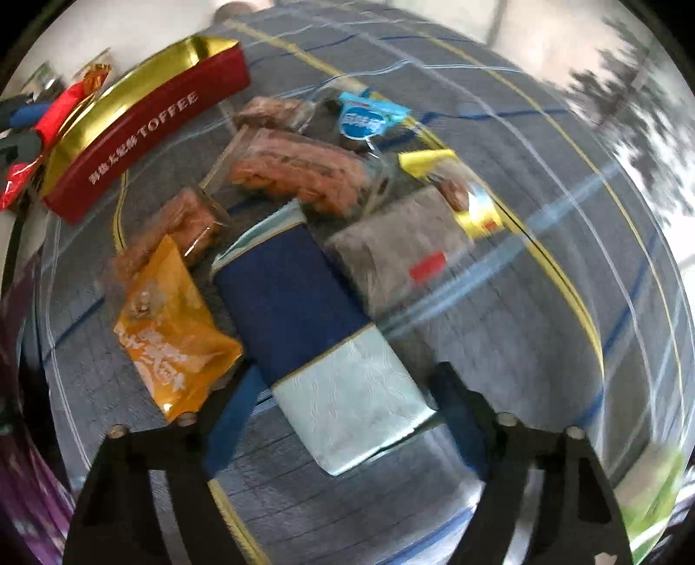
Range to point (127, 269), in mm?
Around 122 mm
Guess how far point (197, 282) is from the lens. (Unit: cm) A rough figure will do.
Around 14 cm
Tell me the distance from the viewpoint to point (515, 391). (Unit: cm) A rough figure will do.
Around 12 cm
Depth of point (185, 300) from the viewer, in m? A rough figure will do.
Around 0.11 m
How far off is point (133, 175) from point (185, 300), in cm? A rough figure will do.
Around 17 cm
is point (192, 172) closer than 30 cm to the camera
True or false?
True
